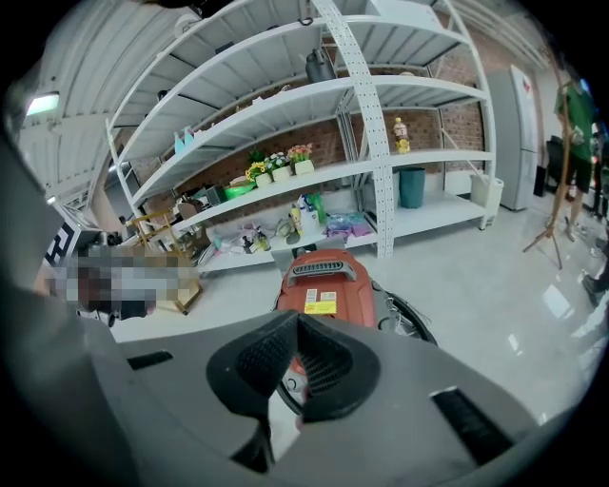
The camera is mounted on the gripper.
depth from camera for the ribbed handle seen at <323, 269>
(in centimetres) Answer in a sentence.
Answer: Looking through the camera, the ribbed handle seen at <323, 269> is about 28.4 centimetres away.
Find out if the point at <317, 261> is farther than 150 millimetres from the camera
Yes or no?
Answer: Yes.
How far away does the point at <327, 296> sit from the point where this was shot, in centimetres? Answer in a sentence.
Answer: In camera coordinates, the point at <327, 296> has a depth of 27.5 centimetres.
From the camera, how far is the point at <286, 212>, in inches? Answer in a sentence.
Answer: The distance between the lens and the point at <286, 212> is 56.7 inches.
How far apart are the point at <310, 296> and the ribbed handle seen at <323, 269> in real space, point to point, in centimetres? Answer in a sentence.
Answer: The point at <310, 296> and the ribbed handle seen at <323, 269> sit about 6.2 centimetres from each other.
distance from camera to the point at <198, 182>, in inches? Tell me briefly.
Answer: The point at <198, 182> sits 54.8 inches from the camera.
